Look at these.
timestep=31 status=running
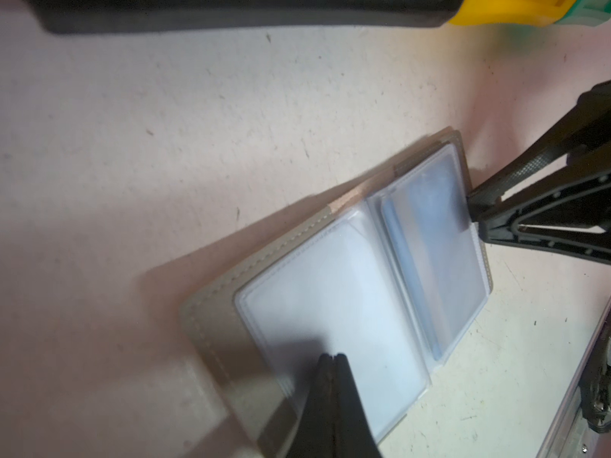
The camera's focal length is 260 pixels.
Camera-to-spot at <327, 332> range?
The spot at <327, 332> sits about 10.0 centimeters away.
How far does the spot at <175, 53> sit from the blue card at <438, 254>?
Somewhere around 13.3 centimeters.
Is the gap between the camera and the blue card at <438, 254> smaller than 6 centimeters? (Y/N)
N.
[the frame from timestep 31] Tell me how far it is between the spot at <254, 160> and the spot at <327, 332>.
Somewhere around 6.6 centimeters.
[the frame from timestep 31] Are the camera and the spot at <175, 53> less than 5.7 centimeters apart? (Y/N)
N.
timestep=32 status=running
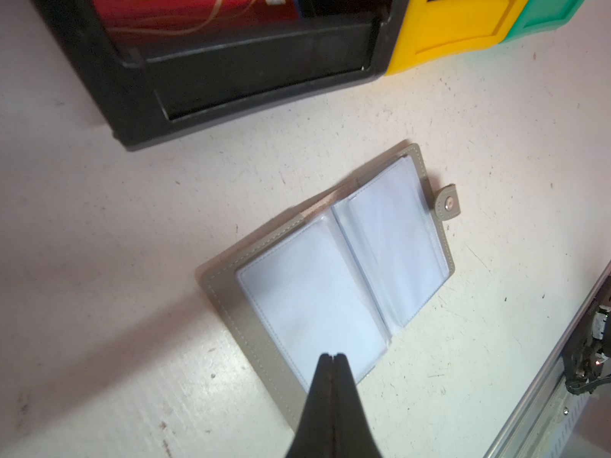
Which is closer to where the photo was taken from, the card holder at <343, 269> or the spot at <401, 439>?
Closer: the card holder at <343, 269>
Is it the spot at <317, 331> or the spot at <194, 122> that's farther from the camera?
The spot at <317, 331>, it's more distant.
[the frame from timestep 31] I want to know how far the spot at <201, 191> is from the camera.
Depth: 8.0 centimeters.
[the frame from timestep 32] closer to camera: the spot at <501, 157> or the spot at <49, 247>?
It's the spot at <49, 247>.
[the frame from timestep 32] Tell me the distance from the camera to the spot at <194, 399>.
12.7 centimeters from the camera.
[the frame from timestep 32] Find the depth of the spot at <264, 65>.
Around 9.2 centimeters.
